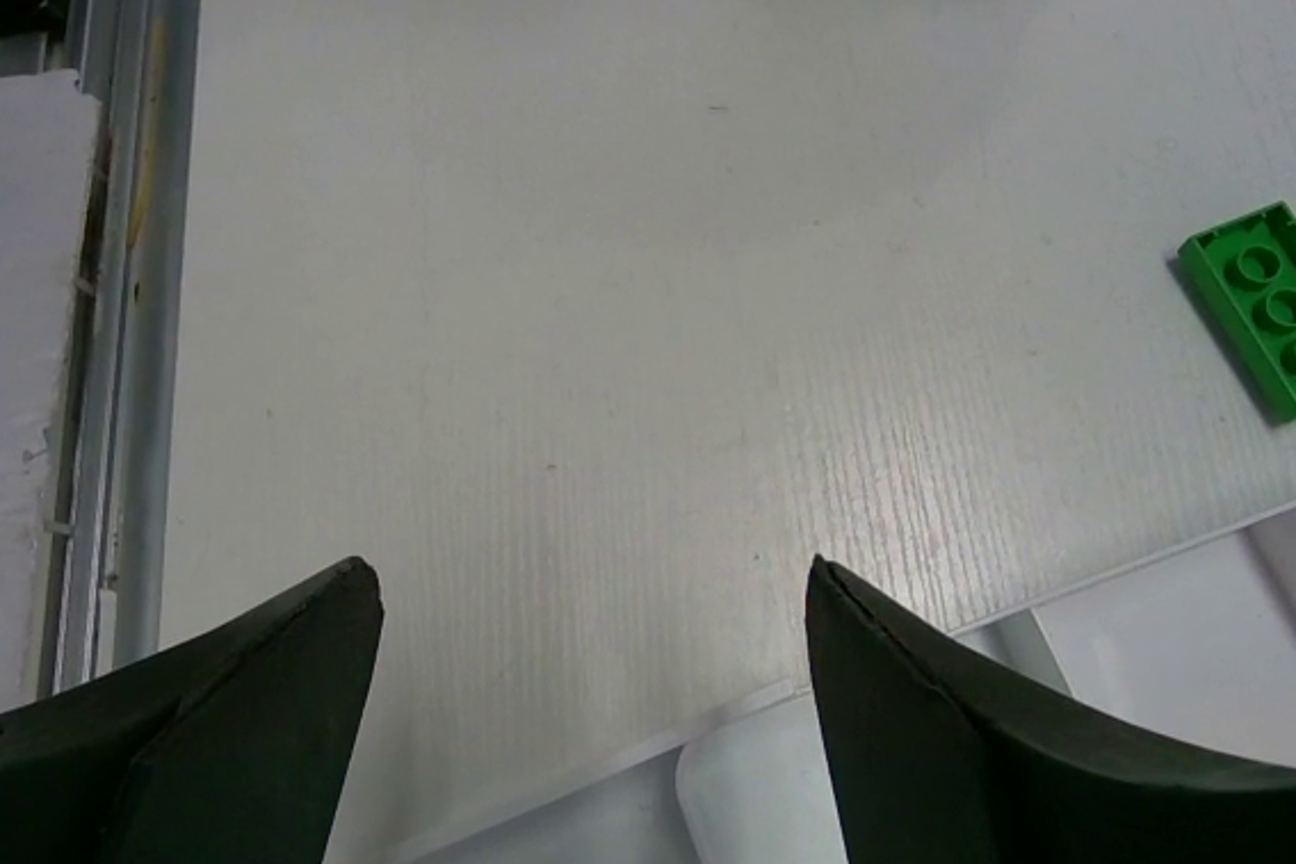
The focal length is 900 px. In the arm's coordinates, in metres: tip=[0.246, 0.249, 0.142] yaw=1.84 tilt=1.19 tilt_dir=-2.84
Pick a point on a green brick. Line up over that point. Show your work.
Green brick: pixel (1262, 281)
Spot straight below the gripper: (643, 663)
Gap right in the picture ≈ 0.190 m
Gap up in the picture ≈ 0.111 m
Picture right, in the arm's axes = (cos(yaw), sin(yaw)) = (cos(1.84), sin(1.84)) = (-0.266, 0.964)
Picture up, in the arm's axes = (-sin(yaw), cos(yaw)) = (-0.964, -0.266)
Move = gap right × picture right + gap up × picture up = 0.190 × (-0.266, 0.964) + 0.111 × (-0.964, -0.266) = (-0.158, 0.154) m
New position = tip + move = (0.246, 0.249) + (-0.158, 0.154) = (0.088, 0.403) m
Distance to move = √((-0.158)² + 0.154²) = 0.221 m
Lined up before the move (within 0.02 m)? 0.221 ≥ 0.02, so no
